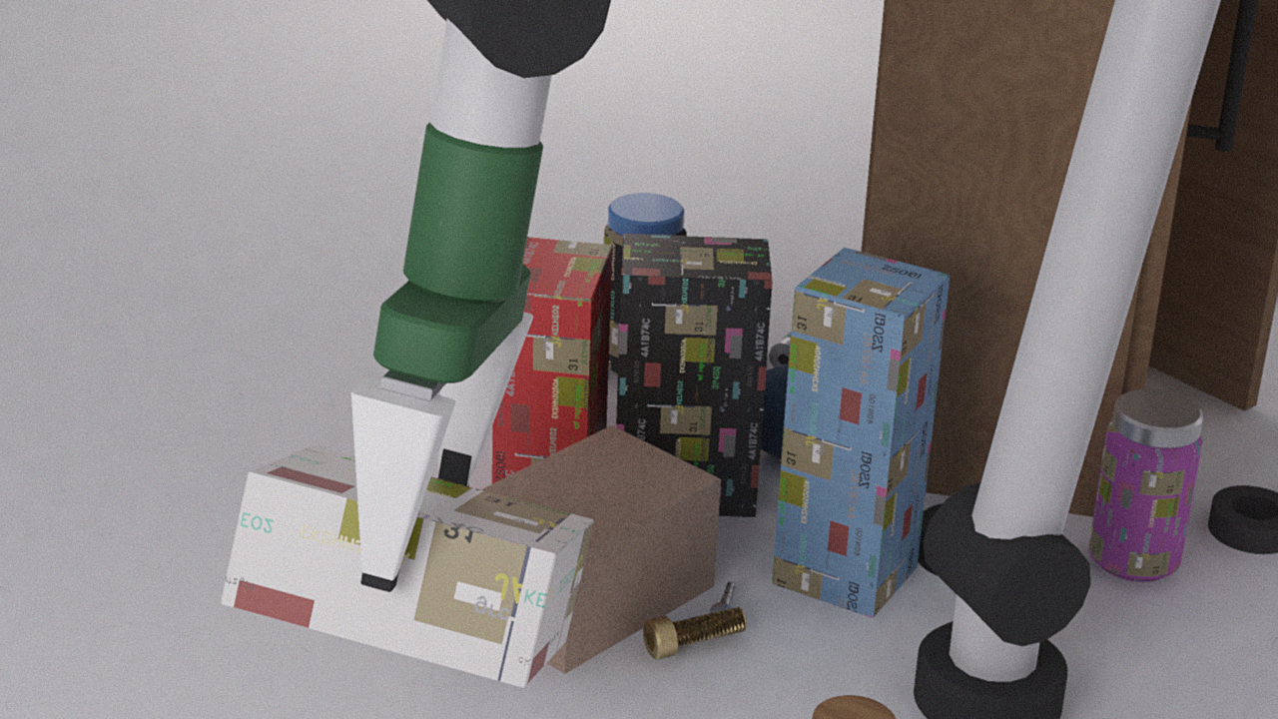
Query: The jar at (1146, 484) from the point at (292, 173), distance? Roughly is fine. Write numbers in words.
Result: eighty-nine centimetres
Query: How far from the camera would you say the box at (452, 573) is? Roughly is fine. Write numbers in words.
Result: one hundred three centimetres
Query: So is the bolt at (690, 630) further from the camera than 60 centimetres, would you say? Yes or no?
Result: yes
Query: How far back from the point at (36, 453) is the point at (74, 23) along the optical axis? Roughly is fine. Write numbers in words.
Result: seventy-eight centimetres
Query: Is the separation between the jar at (1146, 484) and the camera under 230 centimetres? Yes or no?
Result: yes
Query: Which is closer: the point at (620, 261), the point at (292, 173)?
Result: the point at (620, 261)
Query: depth of the point at (500, 341)
Roughly is fine. Write numbers in words.
Result: one hundred four centimetres
Query: quick check: the point at (62, 124) or the point at (684, 409) closer to cam?
Result: the point at (684, 409)
